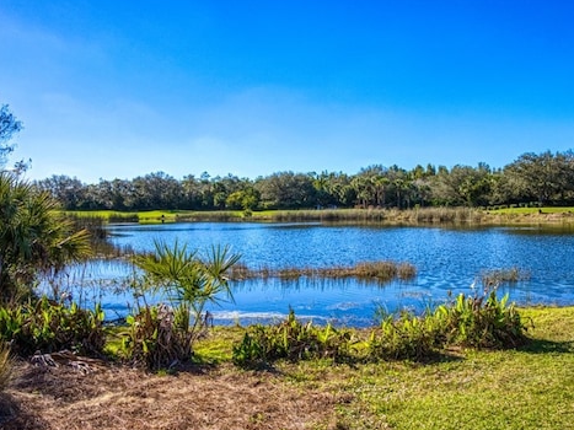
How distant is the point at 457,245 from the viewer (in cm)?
3290

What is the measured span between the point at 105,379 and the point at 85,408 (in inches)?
45.0

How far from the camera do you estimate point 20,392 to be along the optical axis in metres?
5.50

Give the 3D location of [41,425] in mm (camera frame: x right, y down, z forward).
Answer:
(-2213, 1912, 4563)

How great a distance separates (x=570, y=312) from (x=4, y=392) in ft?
33.7

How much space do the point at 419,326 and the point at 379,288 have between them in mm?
11029

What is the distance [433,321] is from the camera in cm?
756

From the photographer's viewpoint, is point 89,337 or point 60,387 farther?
point 89,337

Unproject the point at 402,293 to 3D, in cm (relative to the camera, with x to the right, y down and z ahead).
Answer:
(406, 274, 1680)

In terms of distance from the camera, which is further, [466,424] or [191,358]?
[191,358]

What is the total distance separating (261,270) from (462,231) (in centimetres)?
2996

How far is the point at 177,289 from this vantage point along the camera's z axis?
7685mm

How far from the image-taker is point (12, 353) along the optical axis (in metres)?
7.25

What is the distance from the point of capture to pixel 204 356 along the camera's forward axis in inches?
298

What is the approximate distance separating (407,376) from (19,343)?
563cm

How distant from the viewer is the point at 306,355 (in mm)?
7177

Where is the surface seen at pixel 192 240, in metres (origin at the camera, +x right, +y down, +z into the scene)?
(-7.60, 2.08, 40.37)

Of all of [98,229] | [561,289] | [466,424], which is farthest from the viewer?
[98,229]

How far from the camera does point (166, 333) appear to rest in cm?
708

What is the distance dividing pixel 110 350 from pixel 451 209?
67.7 m

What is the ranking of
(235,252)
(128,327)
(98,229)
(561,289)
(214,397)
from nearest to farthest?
(214,397)
(128,327)
(561,289)
(235,252)
(98,229)

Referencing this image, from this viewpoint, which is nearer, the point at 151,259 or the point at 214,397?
the point at 214,397

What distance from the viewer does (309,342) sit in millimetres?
7393
